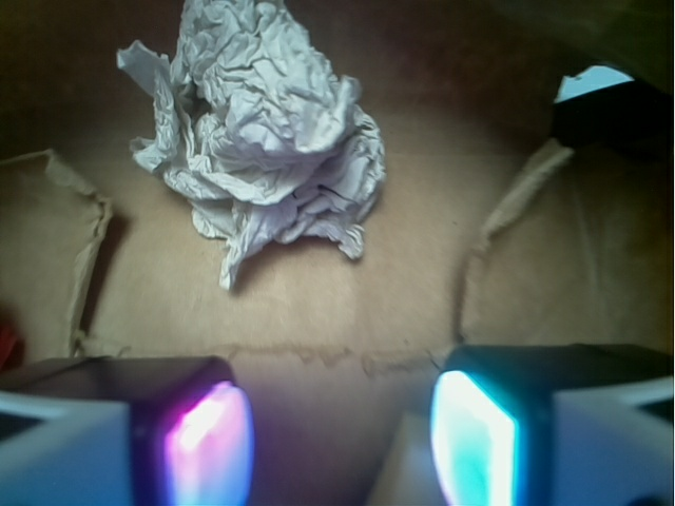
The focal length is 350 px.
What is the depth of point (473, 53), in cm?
10.4
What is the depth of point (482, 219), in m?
0.109
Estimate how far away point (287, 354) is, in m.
0.097
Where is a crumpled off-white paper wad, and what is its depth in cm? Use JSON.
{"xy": [265, 127], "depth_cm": 6.7}
